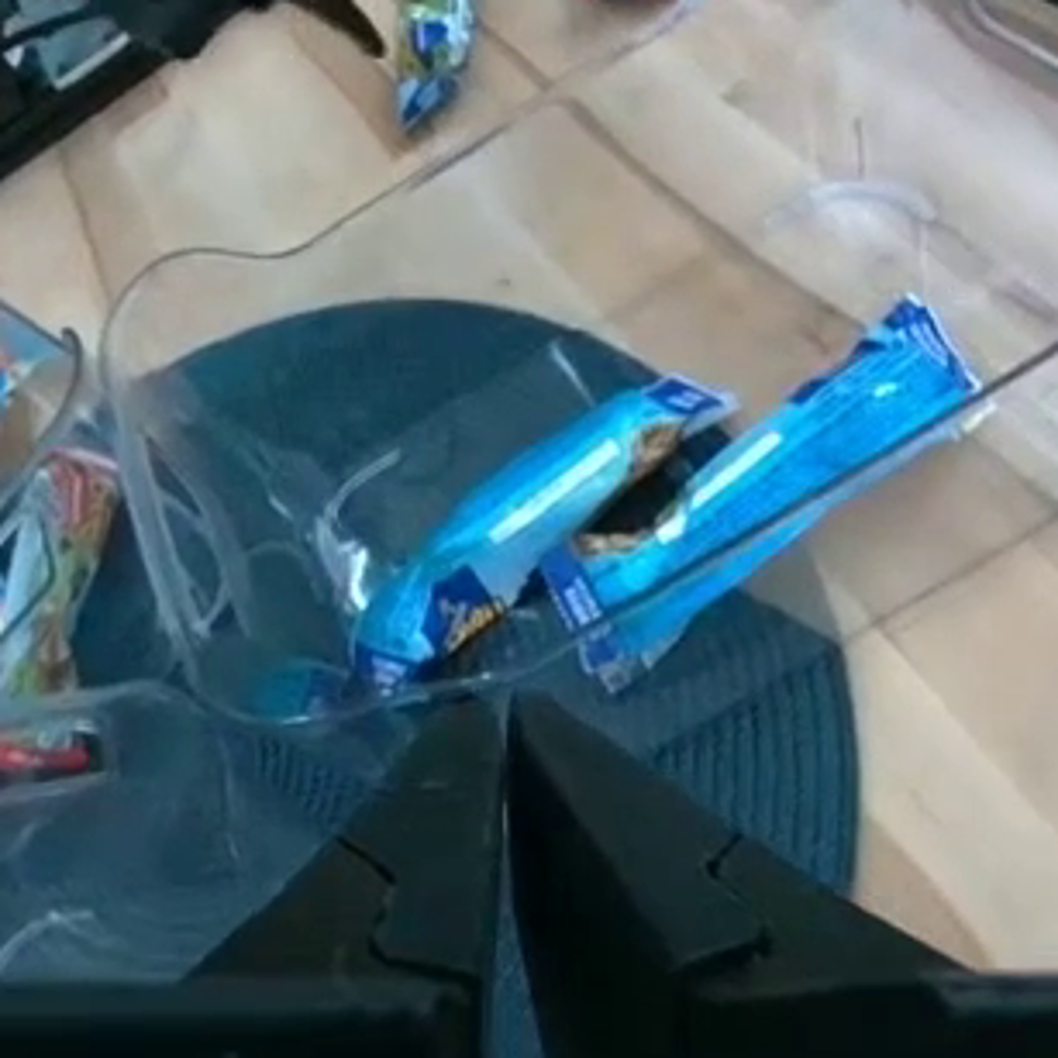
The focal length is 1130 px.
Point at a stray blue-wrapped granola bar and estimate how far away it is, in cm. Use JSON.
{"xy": [852, 425], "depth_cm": 29.8}
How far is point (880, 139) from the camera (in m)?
0.38
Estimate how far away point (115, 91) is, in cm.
62.0
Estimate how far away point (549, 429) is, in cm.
37.0
